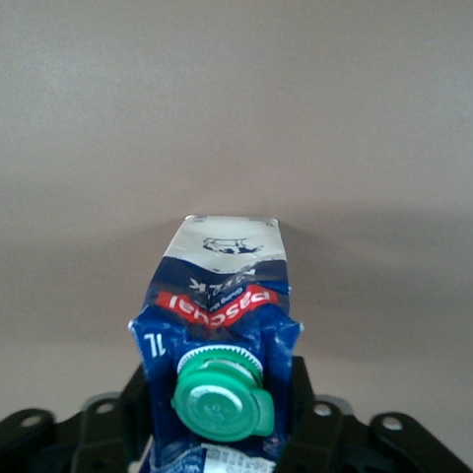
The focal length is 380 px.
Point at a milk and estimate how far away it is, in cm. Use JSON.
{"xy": [220, 296], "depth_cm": 15.0}
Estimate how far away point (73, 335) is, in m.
0.337
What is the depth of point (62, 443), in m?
0.107
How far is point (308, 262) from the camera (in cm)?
32.0
